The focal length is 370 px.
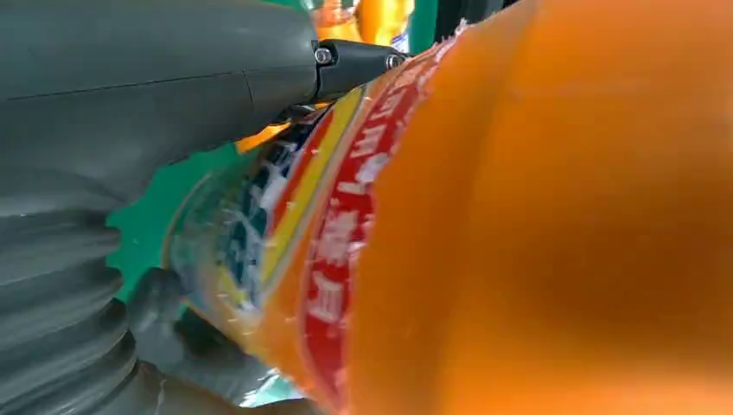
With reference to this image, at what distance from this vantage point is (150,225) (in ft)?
1.01

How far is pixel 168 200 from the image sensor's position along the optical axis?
315 mm

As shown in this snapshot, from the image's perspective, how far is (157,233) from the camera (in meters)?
0.31
